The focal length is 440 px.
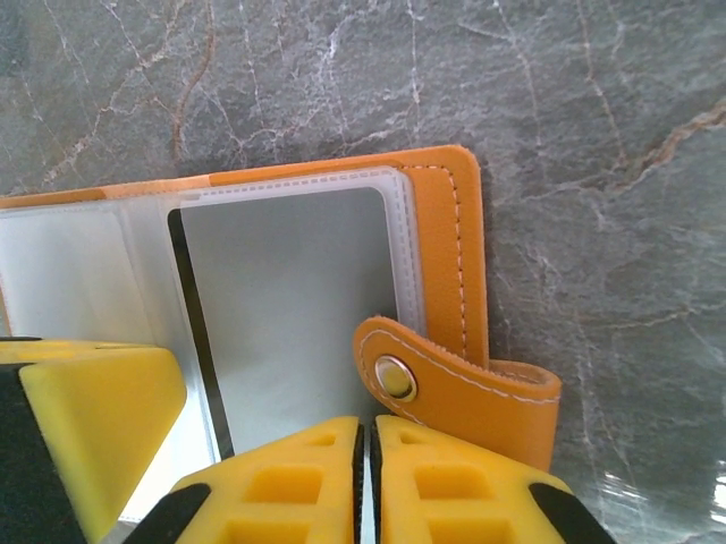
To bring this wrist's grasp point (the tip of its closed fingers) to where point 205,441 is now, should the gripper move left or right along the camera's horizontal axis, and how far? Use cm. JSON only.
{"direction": "left", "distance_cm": 4.3}

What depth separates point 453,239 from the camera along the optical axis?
7.9 centimetres

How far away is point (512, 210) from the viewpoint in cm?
7.9

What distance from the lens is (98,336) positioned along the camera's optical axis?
12.9 centimetres

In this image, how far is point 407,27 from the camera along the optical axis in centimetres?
8.0

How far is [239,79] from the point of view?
0.097 meters

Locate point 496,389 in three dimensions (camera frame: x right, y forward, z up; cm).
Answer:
(2.1, 7.3, -2.0)

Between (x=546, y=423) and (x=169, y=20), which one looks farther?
(x=169, y=20)

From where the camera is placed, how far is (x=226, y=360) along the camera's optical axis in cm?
10.8

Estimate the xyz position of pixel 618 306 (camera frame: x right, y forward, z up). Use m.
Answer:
(0.043, 0.075, -0.007)

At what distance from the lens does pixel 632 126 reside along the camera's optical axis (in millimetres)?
69

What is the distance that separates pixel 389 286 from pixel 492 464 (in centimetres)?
3.5

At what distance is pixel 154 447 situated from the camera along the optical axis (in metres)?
0.098

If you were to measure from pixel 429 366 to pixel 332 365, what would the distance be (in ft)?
0.085

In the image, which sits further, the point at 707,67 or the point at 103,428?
the point at 103,428

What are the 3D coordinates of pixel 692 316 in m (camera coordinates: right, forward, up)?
(0.052, 0.071, -0.008)

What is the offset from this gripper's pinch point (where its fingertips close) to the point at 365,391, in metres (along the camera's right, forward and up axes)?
(-0.001, 0.001, 0.009)

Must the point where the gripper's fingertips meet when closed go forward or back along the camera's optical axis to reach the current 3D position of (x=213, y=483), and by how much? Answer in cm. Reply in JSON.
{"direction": "back", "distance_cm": 3.0}

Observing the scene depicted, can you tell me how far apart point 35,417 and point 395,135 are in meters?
0.081

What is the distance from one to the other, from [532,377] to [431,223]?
0.033 metres

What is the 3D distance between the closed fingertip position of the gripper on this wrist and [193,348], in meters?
0.050

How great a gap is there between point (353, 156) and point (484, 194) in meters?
0.027

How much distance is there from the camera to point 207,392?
113 millimetres
